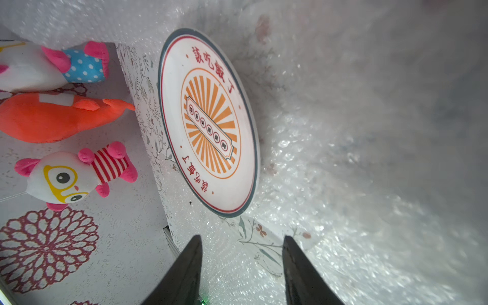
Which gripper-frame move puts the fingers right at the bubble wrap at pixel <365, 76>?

Right by 5.9 cm, up by 8.0 cm, forward by 2.6 cm.

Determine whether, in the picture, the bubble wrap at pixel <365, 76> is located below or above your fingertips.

Above.

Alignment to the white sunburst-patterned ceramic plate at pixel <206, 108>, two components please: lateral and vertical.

Left by 4.0 cm, up by 4.3 cm.

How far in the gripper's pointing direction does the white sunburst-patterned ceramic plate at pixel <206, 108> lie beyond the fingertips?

11.8 cm.

